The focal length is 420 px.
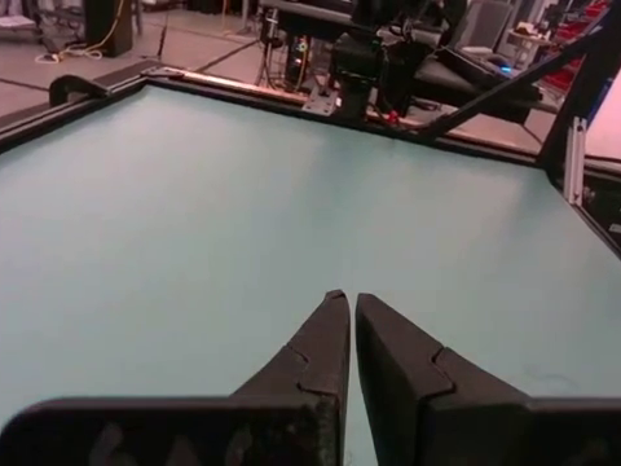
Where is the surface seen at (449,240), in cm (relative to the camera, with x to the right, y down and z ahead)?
(16.3, 0.8, 48.9)

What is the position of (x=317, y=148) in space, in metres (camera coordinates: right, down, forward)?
(0.011, -0.127, 0.632)

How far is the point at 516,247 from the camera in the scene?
0.502m

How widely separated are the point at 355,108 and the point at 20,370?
62.6 centimetres

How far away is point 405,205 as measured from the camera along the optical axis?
541mm

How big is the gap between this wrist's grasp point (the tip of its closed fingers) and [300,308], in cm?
24.6

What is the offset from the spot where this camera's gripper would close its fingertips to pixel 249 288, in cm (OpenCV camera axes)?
(-6.4, 2.7, 25.0)

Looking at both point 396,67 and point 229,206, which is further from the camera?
point 396,67

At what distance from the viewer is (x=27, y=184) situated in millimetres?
431

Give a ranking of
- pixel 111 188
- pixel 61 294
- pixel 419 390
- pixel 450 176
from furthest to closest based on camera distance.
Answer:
1. pixel 450 176
2. pixel 111 188
3. pixel 61 294
4. pixel 419 390

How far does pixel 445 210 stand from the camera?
0.547 metres

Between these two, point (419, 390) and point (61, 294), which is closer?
point (419, 390)

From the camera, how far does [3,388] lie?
0.252 meters

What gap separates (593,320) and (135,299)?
0.431 m

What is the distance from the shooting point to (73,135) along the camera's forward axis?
0.538 meters

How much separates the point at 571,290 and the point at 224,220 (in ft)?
1.253

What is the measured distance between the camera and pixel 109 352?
279mm

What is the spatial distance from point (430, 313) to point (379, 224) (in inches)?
5.61

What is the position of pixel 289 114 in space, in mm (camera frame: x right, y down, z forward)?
(-37, -205, 728)

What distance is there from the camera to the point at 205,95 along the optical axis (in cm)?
73.8

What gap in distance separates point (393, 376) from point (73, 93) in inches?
27.69

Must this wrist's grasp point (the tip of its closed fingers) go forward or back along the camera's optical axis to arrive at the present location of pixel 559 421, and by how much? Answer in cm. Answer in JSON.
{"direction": "back", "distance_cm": 7.5}

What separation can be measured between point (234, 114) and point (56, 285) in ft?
1.444

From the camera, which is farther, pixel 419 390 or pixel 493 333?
pixel 493 333

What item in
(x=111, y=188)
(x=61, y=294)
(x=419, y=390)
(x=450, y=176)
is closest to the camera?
(x=419, y=390)

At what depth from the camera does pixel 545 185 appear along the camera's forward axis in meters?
0.667

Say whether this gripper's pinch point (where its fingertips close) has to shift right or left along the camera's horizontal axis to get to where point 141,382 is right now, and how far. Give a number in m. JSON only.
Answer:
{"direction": "left", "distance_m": 0.119}
